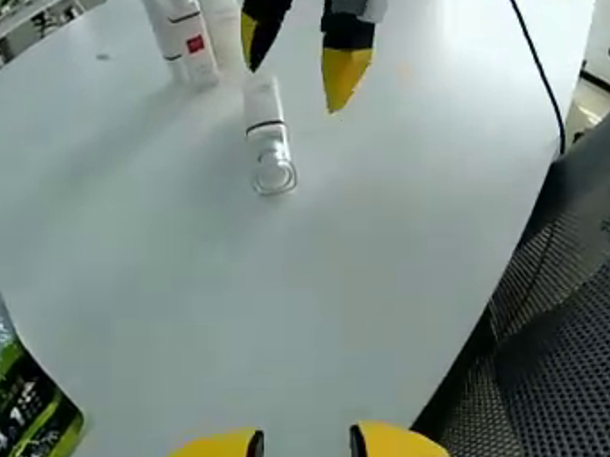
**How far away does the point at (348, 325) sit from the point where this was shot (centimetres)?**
18.0

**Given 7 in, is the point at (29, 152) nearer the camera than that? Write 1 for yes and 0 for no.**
0

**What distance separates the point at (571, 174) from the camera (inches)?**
8.7

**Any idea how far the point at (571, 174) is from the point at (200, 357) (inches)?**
10.7

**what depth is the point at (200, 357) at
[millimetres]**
177

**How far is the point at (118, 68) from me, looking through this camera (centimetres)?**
43.5

